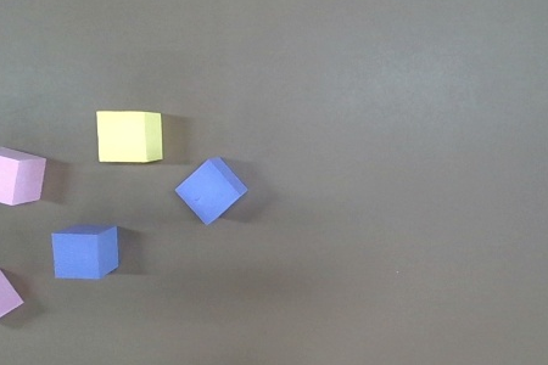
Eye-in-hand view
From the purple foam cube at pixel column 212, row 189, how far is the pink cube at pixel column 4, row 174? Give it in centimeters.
27 cm
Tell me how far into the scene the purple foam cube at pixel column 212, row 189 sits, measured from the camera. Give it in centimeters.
59 cm
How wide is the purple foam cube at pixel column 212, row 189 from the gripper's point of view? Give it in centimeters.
7 cm
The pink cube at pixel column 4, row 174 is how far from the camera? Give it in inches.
23 in
